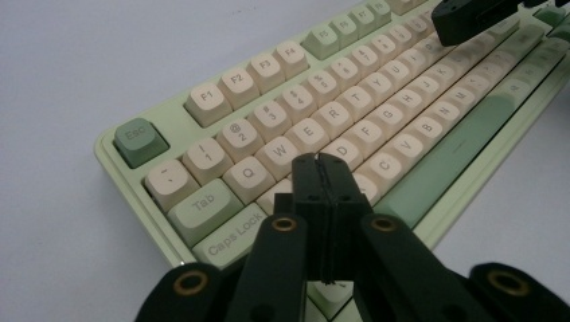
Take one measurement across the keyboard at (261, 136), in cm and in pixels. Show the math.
True span: about 25.3 cm
Opposite edges: (96, 154), (542, 108)
Span in the image = sqrt((542 - 96)^2 + (154 - 108)^2) = 448 px
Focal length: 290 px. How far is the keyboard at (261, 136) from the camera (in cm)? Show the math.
Depth = focal length * true span / span in the image = 290 * 25.3 / 448 = 16.4 cm
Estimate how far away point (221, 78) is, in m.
0.15
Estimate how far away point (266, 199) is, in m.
0.13
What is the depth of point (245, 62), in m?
0.17
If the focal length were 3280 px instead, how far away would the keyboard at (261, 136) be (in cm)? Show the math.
Depth = focal length * true span / span in the image = 3280 * 25.3 / 448 = 185.2 cm
